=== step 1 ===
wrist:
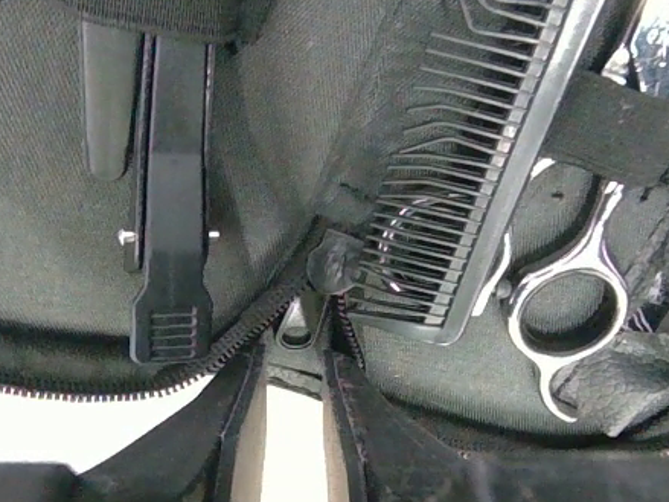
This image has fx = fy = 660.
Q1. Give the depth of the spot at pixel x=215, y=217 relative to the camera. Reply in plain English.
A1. It's roughly 13 cm from the lens.

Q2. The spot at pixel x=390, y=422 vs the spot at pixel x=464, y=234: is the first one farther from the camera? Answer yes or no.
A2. No

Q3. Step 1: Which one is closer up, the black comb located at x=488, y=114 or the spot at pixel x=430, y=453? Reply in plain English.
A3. Should be the spot at pixel x=430, y=453.

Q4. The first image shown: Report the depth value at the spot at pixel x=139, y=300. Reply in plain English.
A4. Somewhere near 12 cm.

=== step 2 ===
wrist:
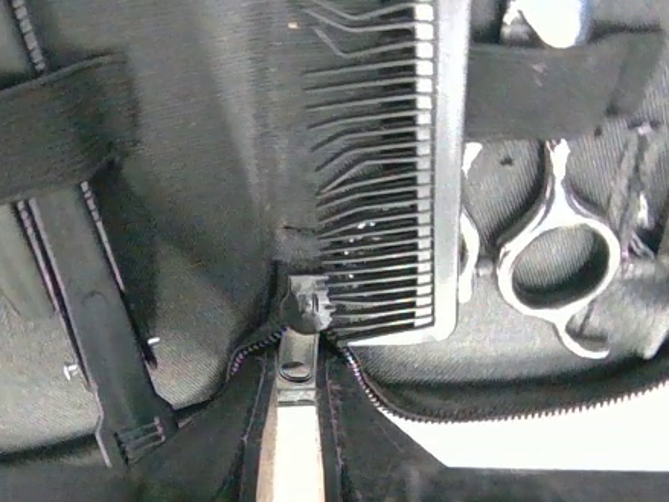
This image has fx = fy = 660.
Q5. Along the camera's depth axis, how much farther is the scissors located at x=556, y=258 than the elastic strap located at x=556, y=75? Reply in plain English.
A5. About 3 cm.

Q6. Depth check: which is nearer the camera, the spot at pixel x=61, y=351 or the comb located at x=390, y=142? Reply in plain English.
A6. The comb located at x=390, y=142 is in front.

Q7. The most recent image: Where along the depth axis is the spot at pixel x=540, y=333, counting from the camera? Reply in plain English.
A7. 16 cm or so.

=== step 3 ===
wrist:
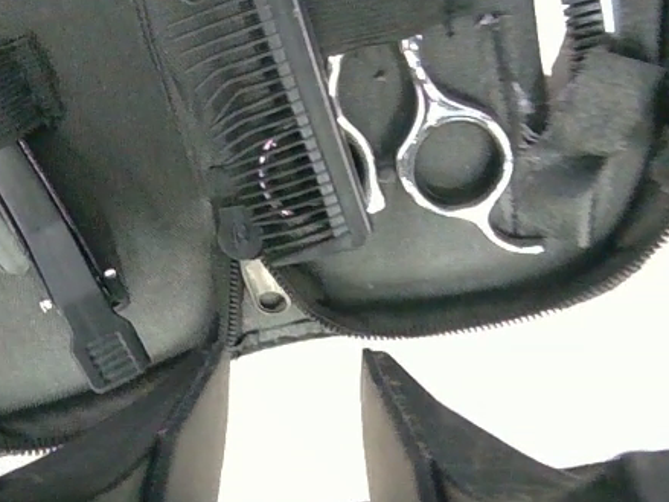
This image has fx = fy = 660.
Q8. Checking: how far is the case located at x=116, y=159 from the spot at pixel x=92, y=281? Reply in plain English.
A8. Approximately 3 cm.

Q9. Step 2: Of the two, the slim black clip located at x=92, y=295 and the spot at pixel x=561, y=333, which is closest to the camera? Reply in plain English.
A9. The closer one is the slim black clip located at x=92, y=295.

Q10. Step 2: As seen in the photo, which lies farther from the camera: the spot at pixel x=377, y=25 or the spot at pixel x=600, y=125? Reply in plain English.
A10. My answer is the spot at pixel x=600, y=125.

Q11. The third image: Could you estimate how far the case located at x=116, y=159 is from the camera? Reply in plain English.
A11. Somewhere near 14 cm.

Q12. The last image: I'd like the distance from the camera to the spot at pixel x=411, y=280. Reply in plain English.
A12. Roughly 17 cm from the viewpoint.

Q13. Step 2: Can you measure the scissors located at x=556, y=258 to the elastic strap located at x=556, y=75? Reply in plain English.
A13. About 4 cm, straight-line.

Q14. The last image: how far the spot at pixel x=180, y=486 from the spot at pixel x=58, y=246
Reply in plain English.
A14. Around 6 cm, point to point.

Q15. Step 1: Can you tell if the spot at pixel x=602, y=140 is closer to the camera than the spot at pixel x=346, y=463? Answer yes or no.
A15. No

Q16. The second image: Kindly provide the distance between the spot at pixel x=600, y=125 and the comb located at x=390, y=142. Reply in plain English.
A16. About 4 cm apart.

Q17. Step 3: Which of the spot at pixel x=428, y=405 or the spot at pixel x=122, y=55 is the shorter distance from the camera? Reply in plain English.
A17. The spot at pixel x=428, y=405 is nearer the lens.

